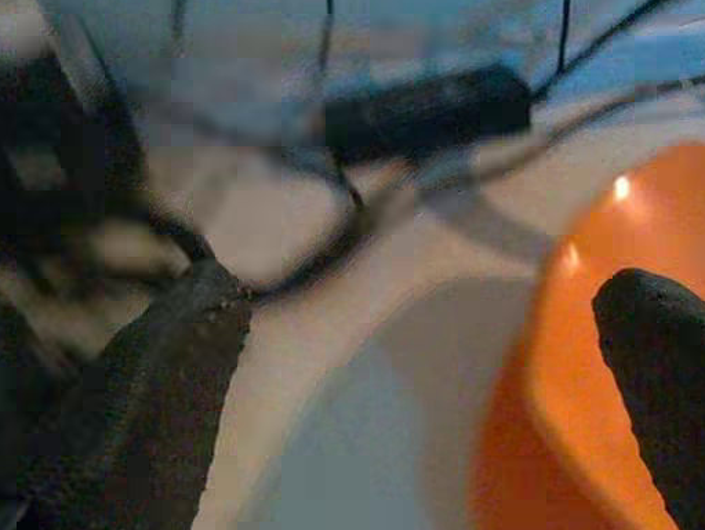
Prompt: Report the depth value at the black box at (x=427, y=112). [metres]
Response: 0.349 m

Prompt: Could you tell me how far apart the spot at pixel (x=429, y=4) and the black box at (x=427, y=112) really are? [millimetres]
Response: 72 mm

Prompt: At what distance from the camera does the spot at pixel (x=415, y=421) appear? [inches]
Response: 9.1 in

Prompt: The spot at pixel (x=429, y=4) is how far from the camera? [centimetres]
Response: 35.5 cm

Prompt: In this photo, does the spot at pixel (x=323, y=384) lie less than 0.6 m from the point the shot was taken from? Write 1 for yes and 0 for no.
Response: 1

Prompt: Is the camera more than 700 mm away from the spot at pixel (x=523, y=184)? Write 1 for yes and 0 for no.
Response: 0

